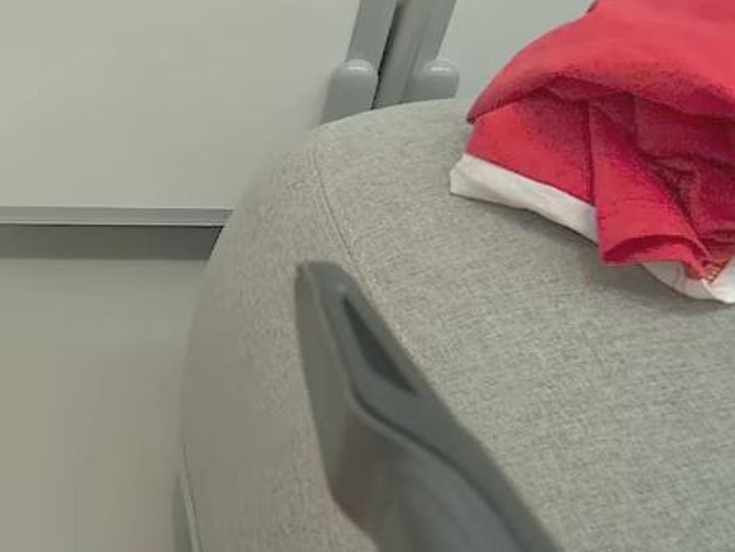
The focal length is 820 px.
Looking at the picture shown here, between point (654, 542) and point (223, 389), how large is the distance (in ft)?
0.66

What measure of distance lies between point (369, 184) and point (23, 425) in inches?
15.29

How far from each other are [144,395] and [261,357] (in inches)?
13.44

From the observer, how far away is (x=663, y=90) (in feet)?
0.99

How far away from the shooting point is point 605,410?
283 millimetres

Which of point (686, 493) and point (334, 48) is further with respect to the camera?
point (334, 48)

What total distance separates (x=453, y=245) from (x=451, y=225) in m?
0.01

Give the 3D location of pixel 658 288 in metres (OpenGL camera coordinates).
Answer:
(0.096, -0.003, -0.324)

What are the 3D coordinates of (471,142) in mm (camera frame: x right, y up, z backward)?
(40, 54, -354)

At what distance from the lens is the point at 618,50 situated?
0.31m

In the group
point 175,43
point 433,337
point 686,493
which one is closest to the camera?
point 686,493

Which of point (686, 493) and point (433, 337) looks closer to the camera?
point (686, 493)

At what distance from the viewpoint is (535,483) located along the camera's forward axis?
26.8cm

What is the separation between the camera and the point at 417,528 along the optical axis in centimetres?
7.9

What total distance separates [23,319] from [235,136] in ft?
0.83

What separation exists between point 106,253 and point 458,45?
374mm

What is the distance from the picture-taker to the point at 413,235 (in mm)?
346

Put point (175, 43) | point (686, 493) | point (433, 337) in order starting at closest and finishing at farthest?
point (686, 493) < point (433, 337) < point (175, 43)

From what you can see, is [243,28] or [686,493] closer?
[686,493]

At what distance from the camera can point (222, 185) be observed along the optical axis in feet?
2.41

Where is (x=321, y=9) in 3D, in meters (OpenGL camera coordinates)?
(-0.034, 0.212, -0.653)

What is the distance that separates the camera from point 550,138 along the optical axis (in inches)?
13.40

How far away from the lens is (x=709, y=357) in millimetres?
301
